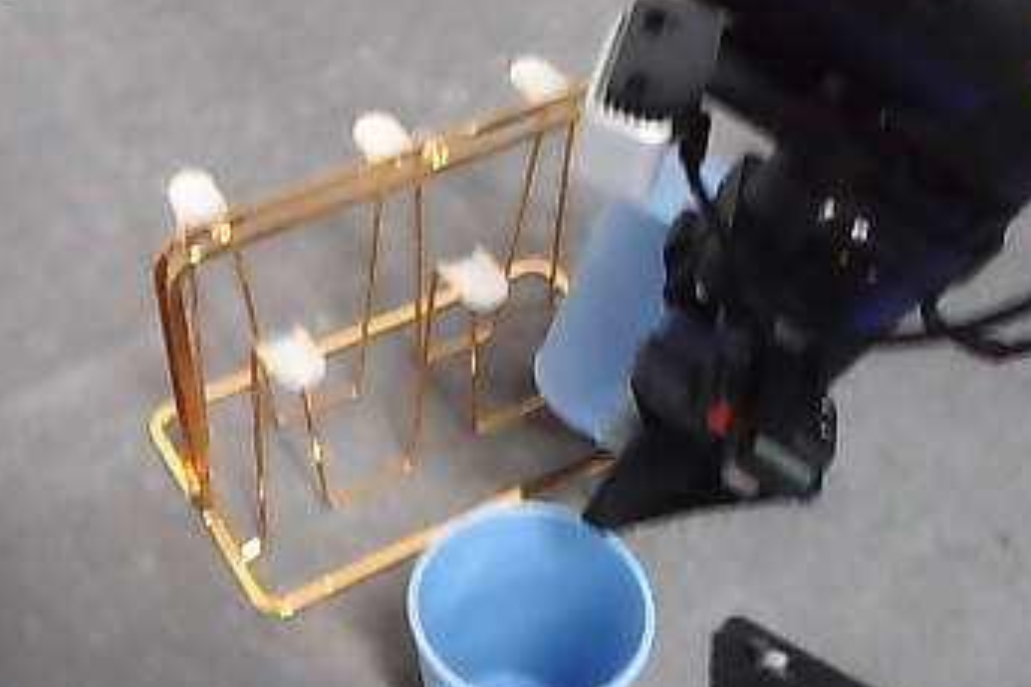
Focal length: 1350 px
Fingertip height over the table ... 0.395 meters
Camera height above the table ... 0.515 meters
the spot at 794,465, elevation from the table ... 0.163 meters
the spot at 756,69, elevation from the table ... 0.282 meters
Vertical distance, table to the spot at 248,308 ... 0.024 meters
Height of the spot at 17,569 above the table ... 0.000 meters
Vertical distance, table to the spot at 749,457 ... 0.163 meters
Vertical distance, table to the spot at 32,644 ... 0.000 meters
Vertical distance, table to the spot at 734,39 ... 0.289 meters
